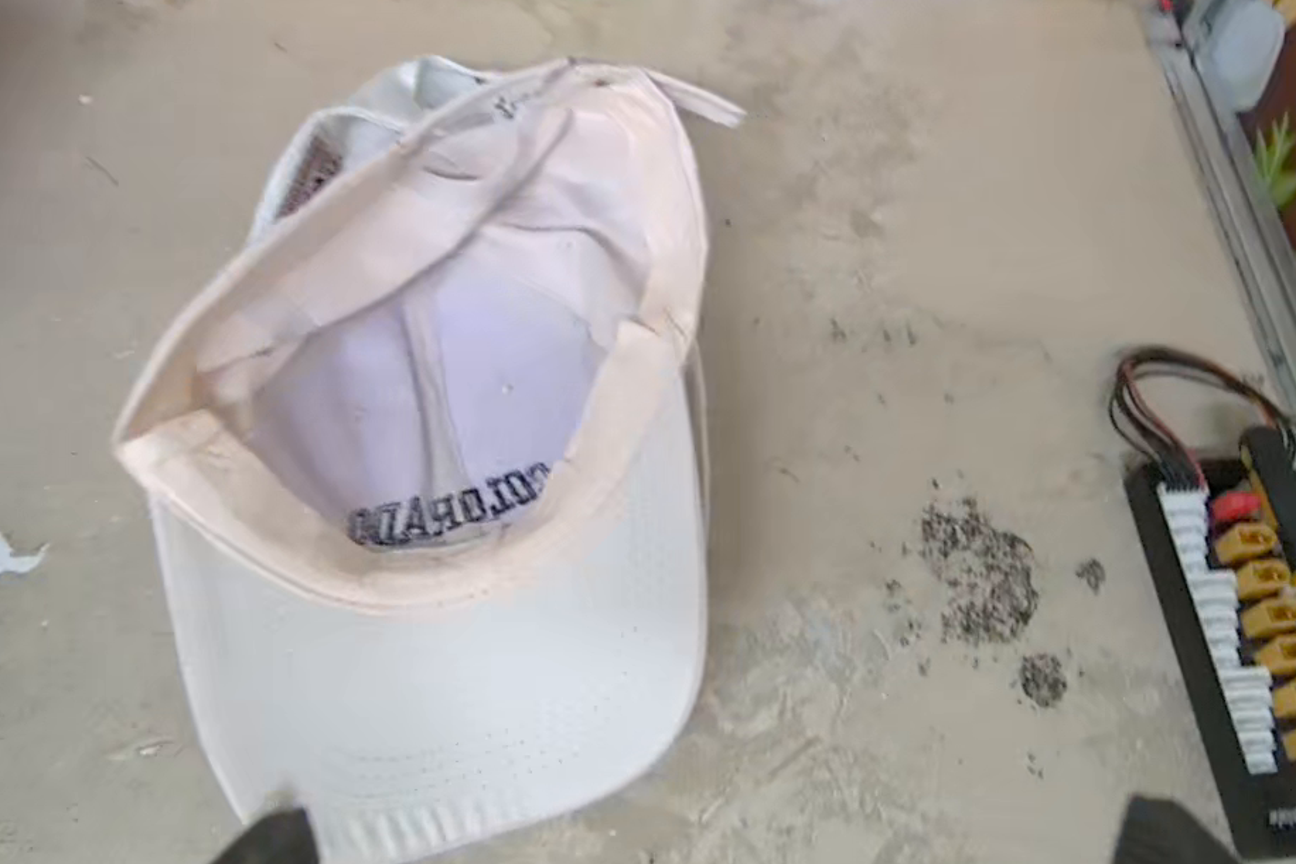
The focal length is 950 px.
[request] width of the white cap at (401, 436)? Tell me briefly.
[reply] About 7.4 inches.
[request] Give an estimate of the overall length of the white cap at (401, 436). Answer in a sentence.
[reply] It's 12.2 inches long.
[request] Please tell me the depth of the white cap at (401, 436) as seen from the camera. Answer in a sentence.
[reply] Its depth is about 15.3 inches.
